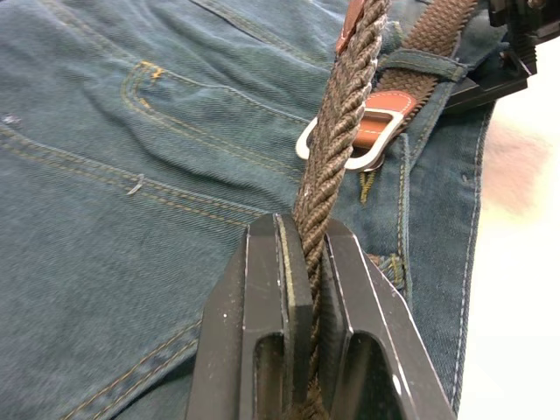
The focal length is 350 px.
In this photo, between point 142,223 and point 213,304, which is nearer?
point 213,304

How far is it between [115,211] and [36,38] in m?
0.136

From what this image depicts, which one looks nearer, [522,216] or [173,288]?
[173,288]

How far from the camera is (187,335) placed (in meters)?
0.132

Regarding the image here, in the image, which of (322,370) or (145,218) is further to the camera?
(145,218)

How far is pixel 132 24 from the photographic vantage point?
0.229m

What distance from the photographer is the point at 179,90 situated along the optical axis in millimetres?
198

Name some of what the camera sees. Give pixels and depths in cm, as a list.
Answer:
- denim shorts (131, 174): 17.4 cm

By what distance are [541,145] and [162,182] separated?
24.0 cm

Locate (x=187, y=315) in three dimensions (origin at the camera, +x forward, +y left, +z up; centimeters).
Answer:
(13.7, 3.5, -4.2)

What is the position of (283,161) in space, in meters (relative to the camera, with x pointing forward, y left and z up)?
(0.176, -0.003, 0.024)

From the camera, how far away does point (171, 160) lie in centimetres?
17.4

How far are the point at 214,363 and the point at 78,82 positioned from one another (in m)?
0.209

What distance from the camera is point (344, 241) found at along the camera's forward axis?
2.98 inches

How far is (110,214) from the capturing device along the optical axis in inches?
6.49

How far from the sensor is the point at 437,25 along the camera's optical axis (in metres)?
0.209

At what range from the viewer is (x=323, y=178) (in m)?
0.077
